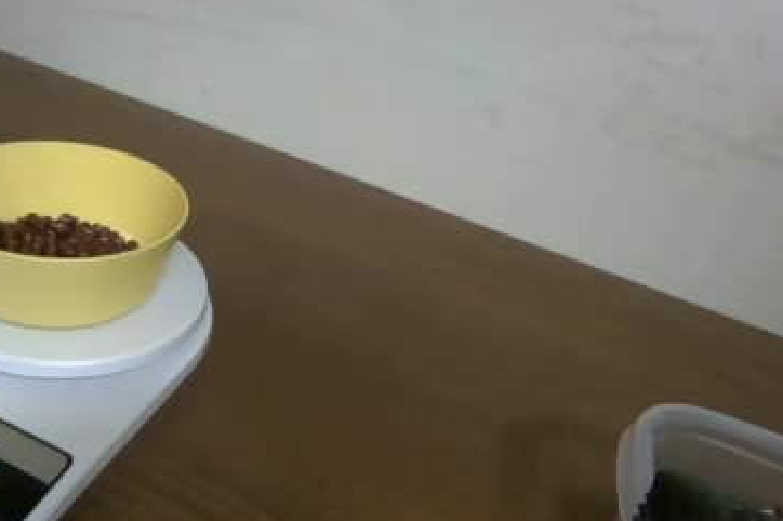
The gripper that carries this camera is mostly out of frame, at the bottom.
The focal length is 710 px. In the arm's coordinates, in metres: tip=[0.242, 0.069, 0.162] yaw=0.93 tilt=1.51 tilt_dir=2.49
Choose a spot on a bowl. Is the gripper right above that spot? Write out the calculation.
Bowl: at (7, 180)
Spot straight below the gripper: below the picture
Offset right in the picture ≈ -0.143 m
Offset up in the picture ≈ 0.270 m
Picture right, in the arm's axes = (cos(yaw), sin(yaw)) = (cos(0.93), sin(0.93)) = (0.598, 0.802)
Picture up, in the arm's axes = (-sin(yaw), cos(yaw)) = (-0.802, 0.598)
Move = offset right × picture right + offset up × picture up = -0.143 × (0.598, 0.802) + 0.270 × (-0.802, 0.598) = (-0.302, 0.047) m
Goal = tip + move = (0.242, 0.069) + (-0.302, 0.047) = (-0.060, 0.116) m
Distance to move = √((-0.302)² + 0.047²) = 0.306 m
Lined up (within 0.02 m)? 0.306 ≥ 0.02, so no
